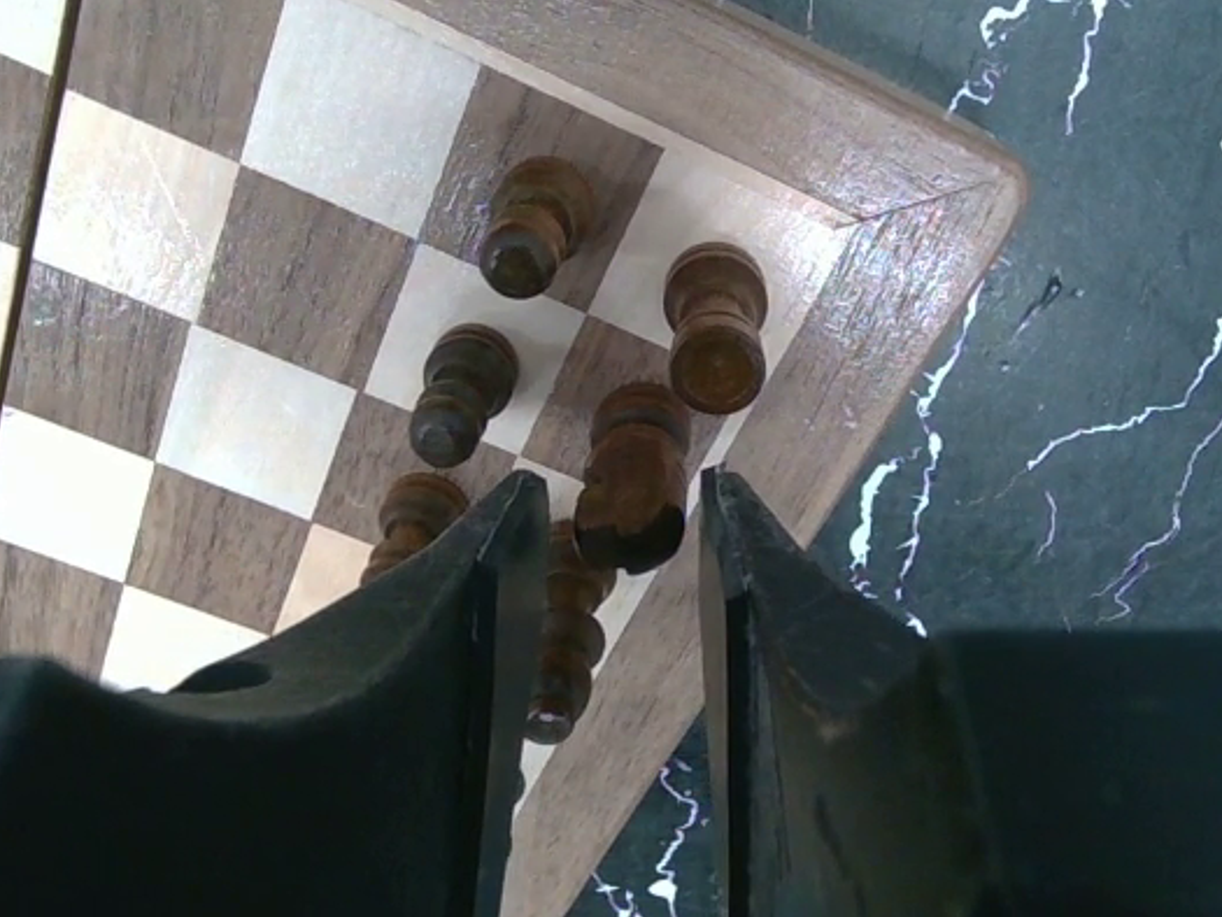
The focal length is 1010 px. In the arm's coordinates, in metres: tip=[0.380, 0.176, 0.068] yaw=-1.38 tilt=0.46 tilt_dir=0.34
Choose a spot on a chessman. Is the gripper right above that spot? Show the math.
Chessman: pixel (622, 527)
Going straight down, the gripper lands at: (616, 492)
Gap right in the image: about 0.002 m
Gap up in the image: about -0.001 m
Image right, in the arm's axes = (cos(yaw), sin(yaw)) = (cos(-1.38), sin(-1.38)) = (0.190, -0.982)
Image up, in the arm's axes = (-sin(yaw), cos(yaw)) = (0.982, 0.190)
Move = gap right * image right + gap up * image up = 0.002 * (0.190, -0.982) + (-0.001) * (0.982, 0.190) = (-0.001, -0.002) m
Target = tip + move = (0.380, 0.176) + (-0.001, -0.002) = (0.379, 0.174) m
Length of the move = sqrt((-0.001)^2 + (-0.002)^2) = 0.002 m
Lined up (within 0.02 m)? 0.002 < 0.02, so yes
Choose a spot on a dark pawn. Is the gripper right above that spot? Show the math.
Dark pawn: pixel (473, 361)
Going straight down, the gripper lands at: (616, 492)
Gap right in the image: about -0.025 m
Gap up in the image: about 0.012 m
Image right, in the arm's axes = (cos(yaw), sin(yaw)) = (cos(-1.38), sin(-1.38)) = (0.190, -0.982)
Image up, in the arm's axes = (-sin(yaw), cos(yaw)) = (0.982, 0.190)
Move = gap right * image right + gap up * image up = -0.025 * (0.190, -0.982) + 0.012 * (0.982, 0.190) = (0.007, 0.027) m
Target = tip + move = (0.380, 0.176) + (0.007, 0.027) = (0.387, 0.203) m
Length of the move = sqrt(0.007^2 + 0.027^2) = 0.028 m
Lined up (within 0.02 m)? 0.028 >= 0.02, so no
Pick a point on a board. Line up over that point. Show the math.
Board: pixel (343, 36)
Going straight down, the gripper lands at: (616, 492)
Gap right in the image: about -0.042 m
Gap up in the image: about 0.061 m
Image right, in the arm's axes = (cos(yaw), sin(yaw)) = (cos(-1.38), sin(-1.38)) = (0.190, -0.982)
Image up, in the arm's axes = (-sin(yaw), cos(yaw)) = (0.982, 0.190)
Move = gap right * image right + gap up * image up = -0.042 * (0.190, -0.982) + 0.061 * (0.982, 0.190) = (0.052, 0.053) m
Target = tip + move = (0.380, 0.176) + (0.052, 0.053) = (0.432, 0.229) m
Length of the move = sqrt(0.052^2 + 0.053^2) = 0.074 m
Lined up already (within 0.02 m)? 0.074 >= 0.02, so no
